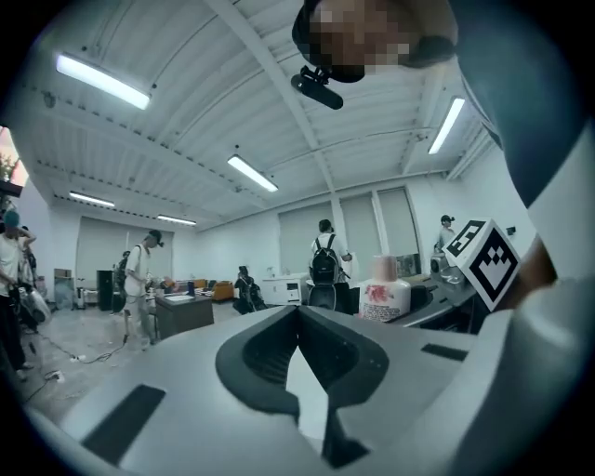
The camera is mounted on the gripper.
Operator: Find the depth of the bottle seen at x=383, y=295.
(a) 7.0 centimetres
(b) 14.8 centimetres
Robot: (b) 14.8 centimetres
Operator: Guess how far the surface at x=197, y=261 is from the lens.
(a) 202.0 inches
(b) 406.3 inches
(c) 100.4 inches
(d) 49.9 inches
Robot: (a) 202.0 inches
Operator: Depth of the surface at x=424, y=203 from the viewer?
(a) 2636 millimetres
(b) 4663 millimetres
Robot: (a) 2636 millimetres
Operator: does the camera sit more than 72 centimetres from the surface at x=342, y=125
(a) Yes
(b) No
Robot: (a) Yes
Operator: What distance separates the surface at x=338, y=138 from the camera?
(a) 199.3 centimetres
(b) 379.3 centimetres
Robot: (a) 199.3 centimetres
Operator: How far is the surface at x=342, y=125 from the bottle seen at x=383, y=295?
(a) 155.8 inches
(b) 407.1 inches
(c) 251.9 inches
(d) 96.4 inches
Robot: (d) 96.4 inches
